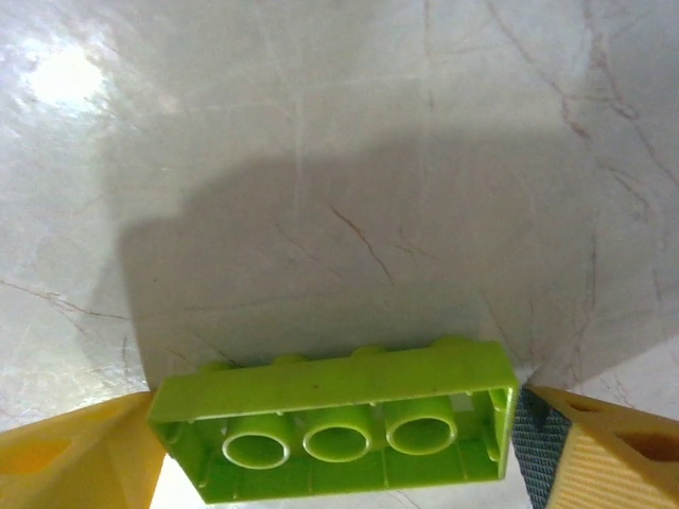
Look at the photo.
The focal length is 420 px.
Q1. Please report the distance between the lens and the lime green lego seen at (337, 420). (Unit: inches)
A1. About 2.9 inches.

Q2. From the camera's point of view, is point (123, 222) more than 4 inches away? Write 1 for yes and 0 for no.
A2. 0

Q3. Point (597, 317) — depth? (Unit: inches)
A3. Its depth is about 3.1 inches.

Q4. What's the range from the camera to point (302, 347)? (Unit: inches)
A4. 3.2 inches from the camera.

